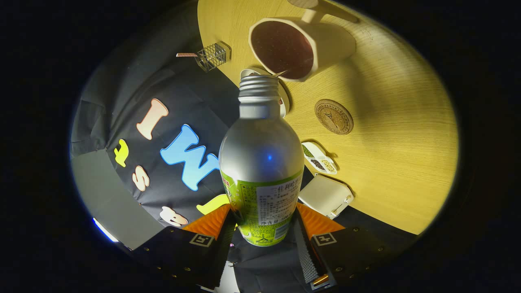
Input: Can you estimate how wide the bottle actually is in inches? Tell me briefly.
Output: Just about 2.2 inches.
